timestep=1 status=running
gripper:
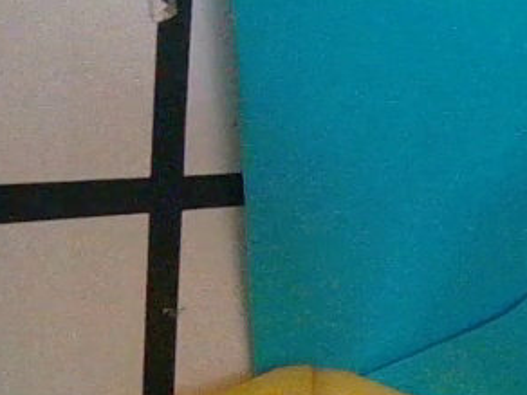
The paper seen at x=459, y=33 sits ten centimetres from the camera.
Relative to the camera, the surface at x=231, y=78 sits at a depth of eight centimetres.
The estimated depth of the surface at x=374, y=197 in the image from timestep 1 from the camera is ten centimetres.
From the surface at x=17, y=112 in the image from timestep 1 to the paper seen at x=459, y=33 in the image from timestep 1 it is six centimetres.
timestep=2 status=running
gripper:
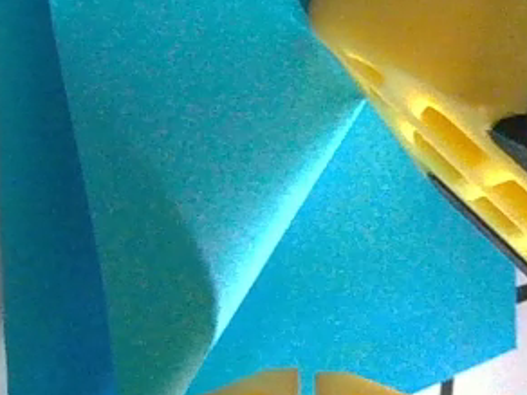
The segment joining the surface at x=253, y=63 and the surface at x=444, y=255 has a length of six centimetres.
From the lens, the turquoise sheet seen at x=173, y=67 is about nine centimetres away.
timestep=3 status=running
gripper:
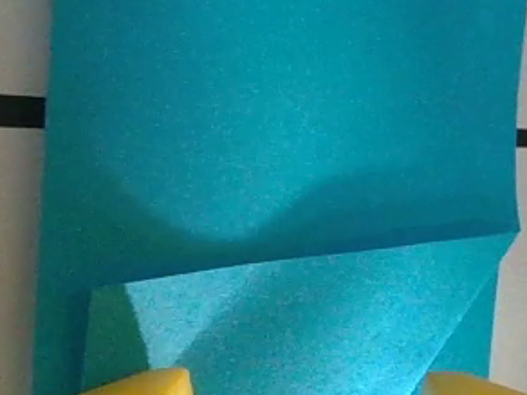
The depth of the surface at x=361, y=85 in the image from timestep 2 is ten centimetres.
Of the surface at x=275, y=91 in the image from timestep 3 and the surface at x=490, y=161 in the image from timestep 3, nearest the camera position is the surface at x=275, y=91 in the image from timestep 3.
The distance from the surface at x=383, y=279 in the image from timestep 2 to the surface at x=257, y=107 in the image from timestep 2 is four centimetres.
